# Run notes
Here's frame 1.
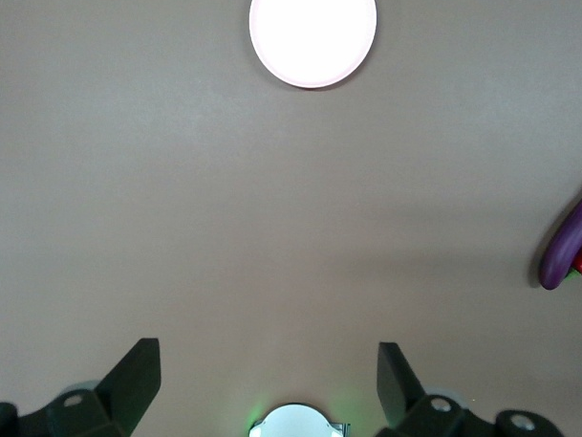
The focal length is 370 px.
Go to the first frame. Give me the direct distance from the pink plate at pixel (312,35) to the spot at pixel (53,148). Approximately 49.5 cm.
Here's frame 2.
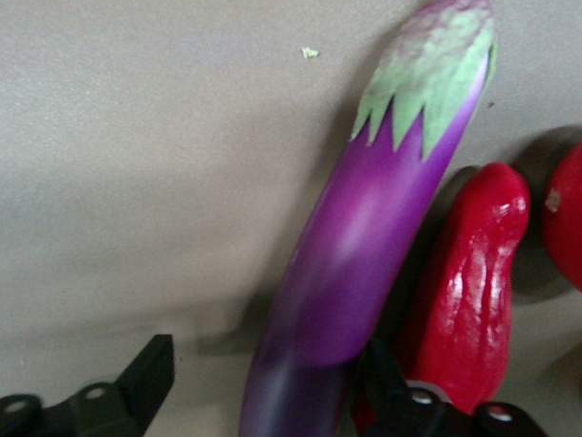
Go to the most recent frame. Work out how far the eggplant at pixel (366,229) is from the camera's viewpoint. Approximately 11.8 cm.
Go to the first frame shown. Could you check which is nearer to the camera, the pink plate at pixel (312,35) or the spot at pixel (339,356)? The pink plate at pixel (312,35).
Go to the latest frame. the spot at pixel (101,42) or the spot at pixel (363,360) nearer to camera The spot at pixel (101,42).
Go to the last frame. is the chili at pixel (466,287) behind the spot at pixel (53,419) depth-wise Yes.
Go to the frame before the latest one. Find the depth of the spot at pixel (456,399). Approximately 71.5 cm.
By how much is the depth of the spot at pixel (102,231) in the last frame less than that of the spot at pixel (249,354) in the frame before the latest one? 57.5 cm.
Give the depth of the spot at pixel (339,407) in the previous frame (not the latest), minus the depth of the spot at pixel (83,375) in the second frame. 57.2 cm.
